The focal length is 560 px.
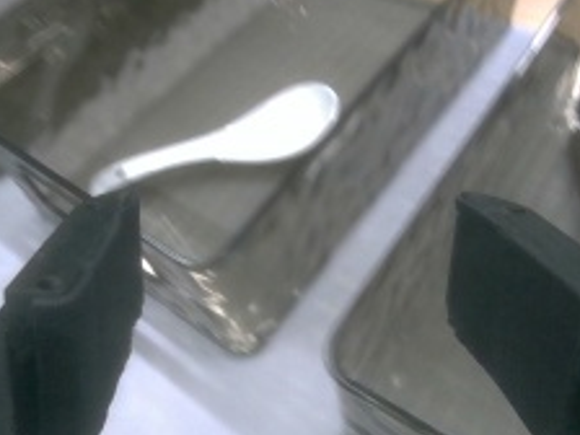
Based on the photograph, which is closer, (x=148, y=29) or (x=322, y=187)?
(x=322, y=187)

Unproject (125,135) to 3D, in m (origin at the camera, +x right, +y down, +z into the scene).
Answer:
(-0.095, -0.047, 0.315)

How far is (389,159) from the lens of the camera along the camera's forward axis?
262 millimetres

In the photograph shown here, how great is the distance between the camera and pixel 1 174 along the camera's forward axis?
0.31 meters

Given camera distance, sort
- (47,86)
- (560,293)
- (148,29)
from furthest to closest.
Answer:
(148,29), (47,86), (560,293)

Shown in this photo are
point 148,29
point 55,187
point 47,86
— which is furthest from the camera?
point 148,29

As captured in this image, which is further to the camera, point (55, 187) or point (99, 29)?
point (99, 29)

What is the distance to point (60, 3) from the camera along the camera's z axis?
0.29 meters

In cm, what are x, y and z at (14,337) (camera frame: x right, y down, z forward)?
(-3.1, 1.4, 6.2)

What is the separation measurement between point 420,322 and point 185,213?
12.1 cm

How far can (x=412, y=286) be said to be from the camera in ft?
0.67

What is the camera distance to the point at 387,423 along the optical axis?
0.15m

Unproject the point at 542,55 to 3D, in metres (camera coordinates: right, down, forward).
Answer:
(0.102, -0.066, 0.234)

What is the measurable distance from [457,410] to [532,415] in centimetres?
13.9

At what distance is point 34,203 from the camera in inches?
10.53

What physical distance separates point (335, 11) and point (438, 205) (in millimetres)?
219

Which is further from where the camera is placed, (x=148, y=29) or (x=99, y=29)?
(x=148, y=29)

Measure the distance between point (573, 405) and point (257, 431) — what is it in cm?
15.9

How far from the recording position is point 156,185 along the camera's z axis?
288 millimetres

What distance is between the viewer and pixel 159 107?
326mm

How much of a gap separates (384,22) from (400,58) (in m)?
0.15

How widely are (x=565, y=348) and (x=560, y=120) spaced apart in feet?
0.80

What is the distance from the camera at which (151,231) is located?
10.72 inches
